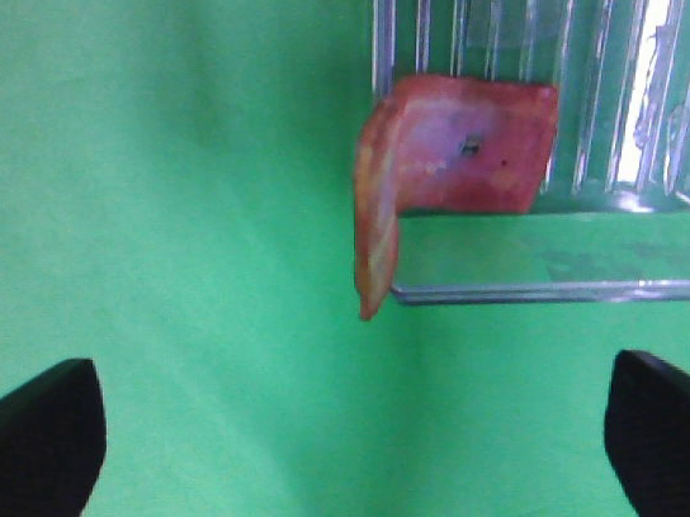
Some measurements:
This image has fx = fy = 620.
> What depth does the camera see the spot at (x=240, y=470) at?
I'd estimate 0.262 meters.
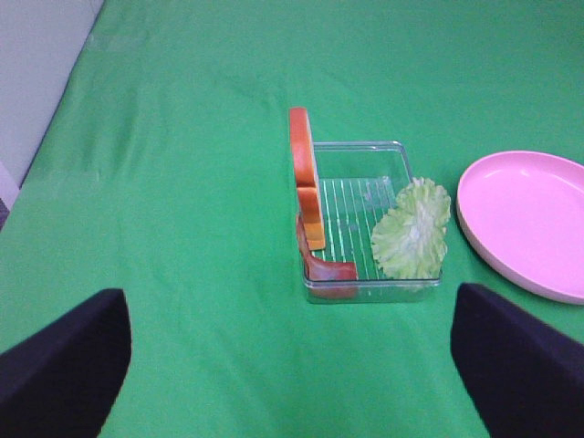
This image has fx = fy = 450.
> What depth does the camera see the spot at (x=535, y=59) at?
I'd estimate 0.768 meters.
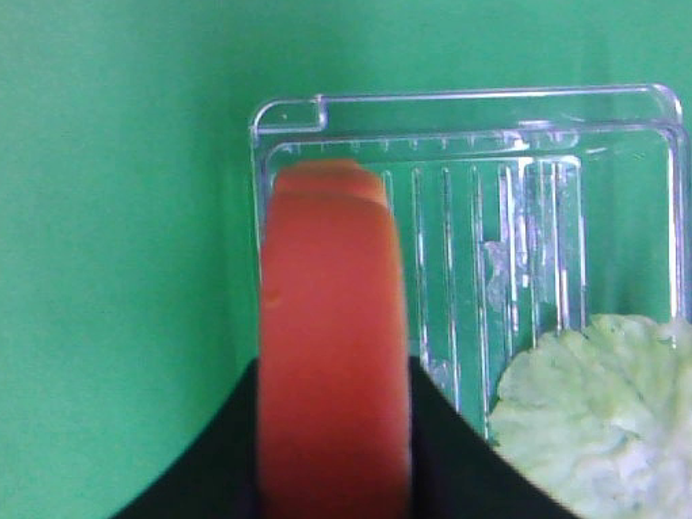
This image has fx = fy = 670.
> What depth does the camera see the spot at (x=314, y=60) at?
I'd estimate 0.233 meters.
